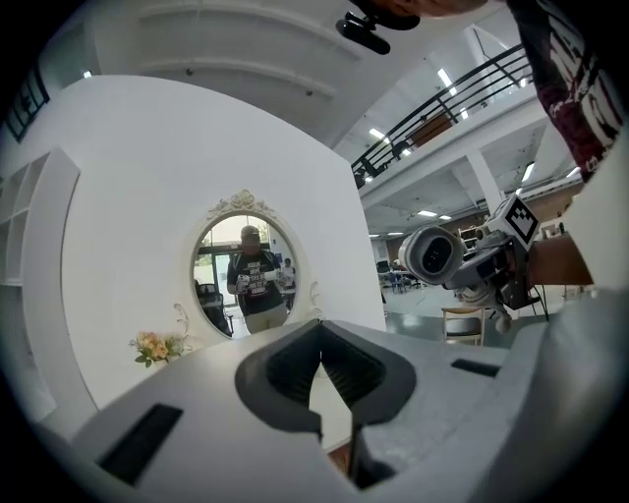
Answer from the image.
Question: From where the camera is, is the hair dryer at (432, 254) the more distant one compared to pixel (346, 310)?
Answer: No.

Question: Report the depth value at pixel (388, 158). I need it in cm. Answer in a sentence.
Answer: The camera sees pixel (388, 158) at a depth of 309.1 cm.

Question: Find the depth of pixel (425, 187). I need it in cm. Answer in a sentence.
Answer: The distance from the camera to pixel (425, 187) is 263.7 cm.

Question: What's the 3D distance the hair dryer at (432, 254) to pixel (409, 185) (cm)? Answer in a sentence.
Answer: The distance separating the hair dryer at (432, 254) and pixel (409, 185) is roughly 309.7 cm.

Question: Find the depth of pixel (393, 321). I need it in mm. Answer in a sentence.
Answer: The range from the camera to pixel (393, 321) is 2570 mm.

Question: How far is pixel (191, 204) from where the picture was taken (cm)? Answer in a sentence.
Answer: The distance between the lens and pixel (191, 204) is 49.5 cm.

